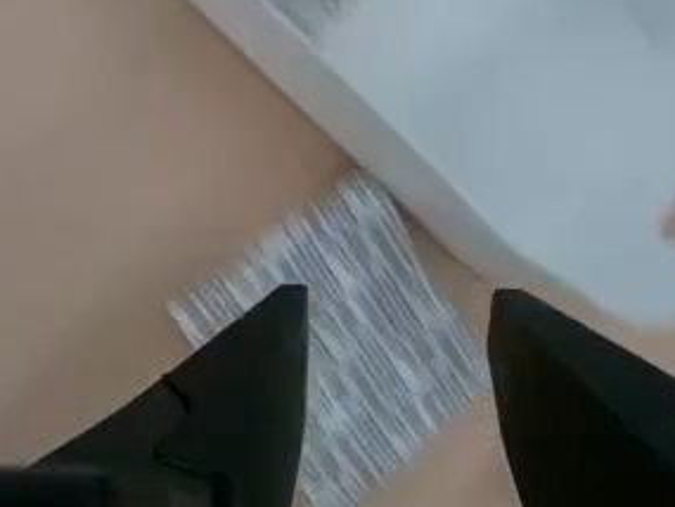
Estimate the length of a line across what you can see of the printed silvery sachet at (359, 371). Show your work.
Real size ≈ 9.5 cm
Edge pixels: (266, 237), (418, 454)
Apparent size = sqrt((418 - 266)^2 + (454 - 237)^2) = 265 px
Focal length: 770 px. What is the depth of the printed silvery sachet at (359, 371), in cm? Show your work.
Depth = focal length * real size / apparent size = 770 * 9.5 / 265 = 27.6 cm
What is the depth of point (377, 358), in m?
0.267
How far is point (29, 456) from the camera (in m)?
0.233
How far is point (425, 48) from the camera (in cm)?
27.4
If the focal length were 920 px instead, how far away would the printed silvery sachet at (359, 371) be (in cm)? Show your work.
Depth = focal length * real size / apparent size = 920 * 9.5 / 265 = 33.0 cm
